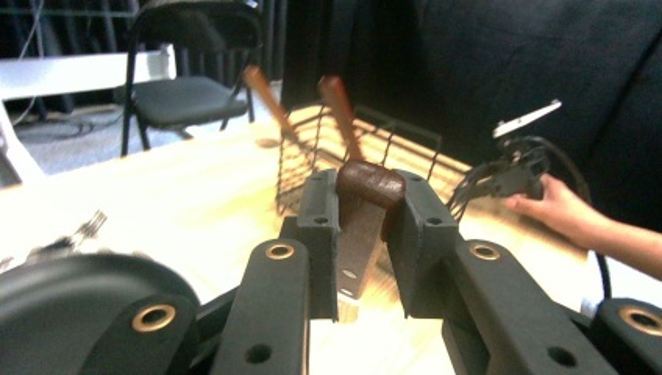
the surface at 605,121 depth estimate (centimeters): 107.8
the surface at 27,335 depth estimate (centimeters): 26.1
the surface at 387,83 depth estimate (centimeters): 154.1
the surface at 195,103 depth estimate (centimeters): 115.2
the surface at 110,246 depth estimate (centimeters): 36.0
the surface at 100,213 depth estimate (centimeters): 39.9
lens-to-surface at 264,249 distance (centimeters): 7.1
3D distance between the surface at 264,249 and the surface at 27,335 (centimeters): 30.9
